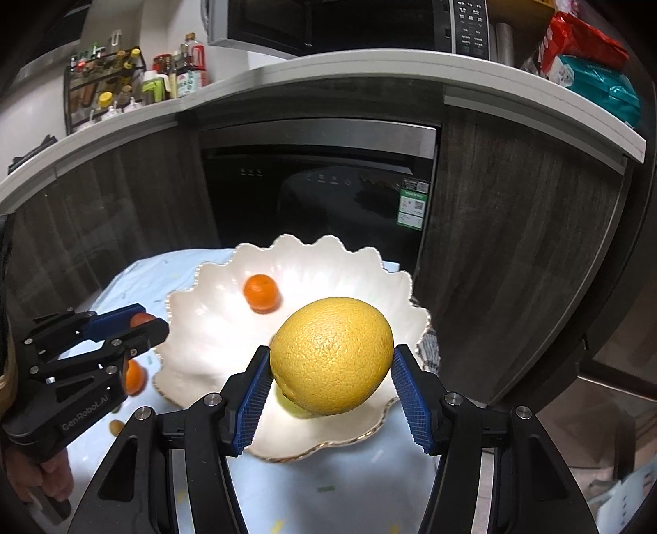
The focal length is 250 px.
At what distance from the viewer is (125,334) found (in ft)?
0.375

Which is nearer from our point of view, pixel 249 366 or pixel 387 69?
pixel 249 366

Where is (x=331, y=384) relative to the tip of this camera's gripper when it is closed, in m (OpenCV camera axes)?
(-0.001, 0.002, -0.038)

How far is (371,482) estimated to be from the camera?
162 millimetres

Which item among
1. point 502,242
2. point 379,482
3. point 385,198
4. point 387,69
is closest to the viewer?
point 379,482

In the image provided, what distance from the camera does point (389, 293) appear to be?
28.2 cm

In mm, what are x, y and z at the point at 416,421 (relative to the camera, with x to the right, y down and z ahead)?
(30, 49, 77)

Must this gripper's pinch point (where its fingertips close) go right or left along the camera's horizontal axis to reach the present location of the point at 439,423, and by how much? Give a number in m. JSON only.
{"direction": "right", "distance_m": 0.033}

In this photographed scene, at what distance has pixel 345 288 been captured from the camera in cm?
32.4

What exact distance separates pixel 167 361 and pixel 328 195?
0.385 metres

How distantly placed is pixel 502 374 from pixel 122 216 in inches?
39.54

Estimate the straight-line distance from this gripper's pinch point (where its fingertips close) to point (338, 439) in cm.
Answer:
7.6

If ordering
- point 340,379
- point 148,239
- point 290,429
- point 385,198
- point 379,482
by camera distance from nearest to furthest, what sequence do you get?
1. point 340,379
2. point 379,482
3. point 290,429
4. point 385,198
5. point 148,239

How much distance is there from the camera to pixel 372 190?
40.7 centimetres

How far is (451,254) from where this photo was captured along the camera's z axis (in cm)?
40.0

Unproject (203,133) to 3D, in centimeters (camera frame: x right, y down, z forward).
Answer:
(-33.2, -38.8, 51.0)

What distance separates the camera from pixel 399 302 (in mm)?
268

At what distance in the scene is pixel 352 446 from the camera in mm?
190

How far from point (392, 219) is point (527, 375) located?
48.1cm

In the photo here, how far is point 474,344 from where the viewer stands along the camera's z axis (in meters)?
0.476

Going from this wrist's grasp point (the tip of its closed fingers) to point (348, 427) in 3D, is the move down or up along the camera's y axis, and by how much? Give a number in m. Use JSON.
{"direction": "down", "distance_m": 0.077}

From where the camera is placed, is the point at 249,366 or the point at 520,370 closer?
the point at 249,366

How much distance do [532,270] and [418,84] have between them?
0.342 metres

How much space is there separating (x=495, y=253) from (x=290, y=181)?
40.7 centimetres

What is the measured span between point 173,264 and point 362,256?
1.171 ft

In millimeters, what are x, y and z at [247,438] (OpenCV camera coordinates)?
(-29, 54, 72)
